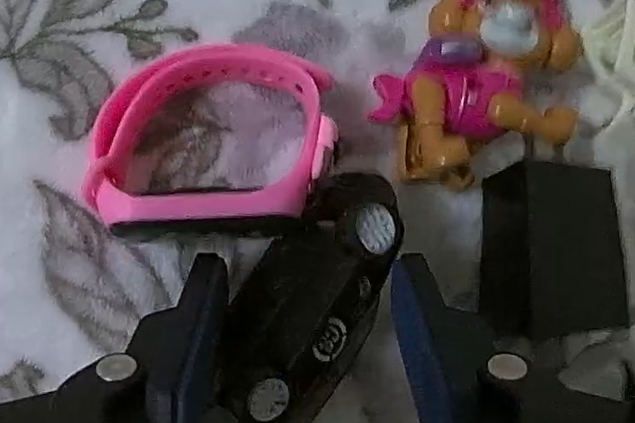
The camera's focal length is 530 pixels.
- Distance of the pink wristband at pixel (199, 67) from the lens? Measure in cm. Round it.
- 14 centimeters
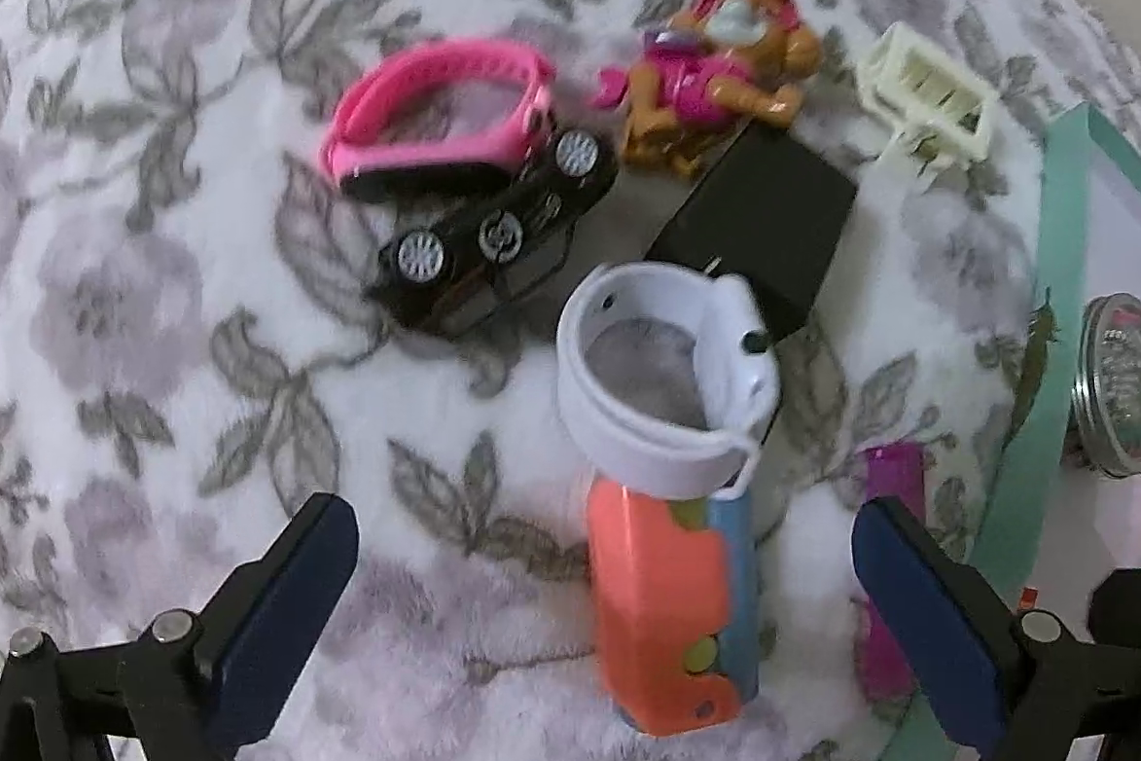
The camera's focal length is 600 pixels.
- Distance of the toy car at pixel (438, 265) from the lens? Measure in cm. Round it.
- 13 centimeters
